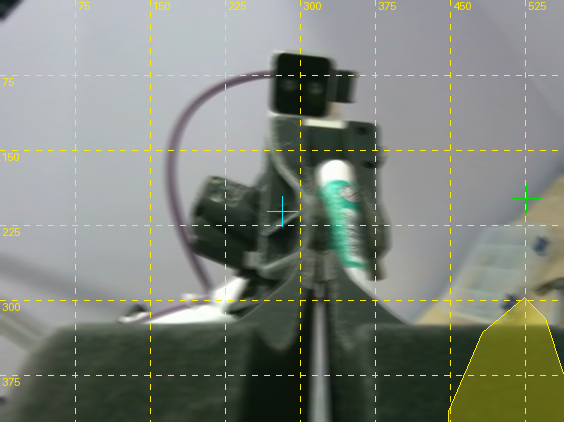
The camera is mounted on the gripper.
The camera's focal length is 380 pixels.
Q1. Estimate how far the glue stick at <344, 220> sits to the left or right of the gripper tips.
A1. Right: 1.1 cm.

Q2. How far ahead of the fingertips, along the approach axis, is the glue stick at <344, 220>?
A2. 2.7 cm.

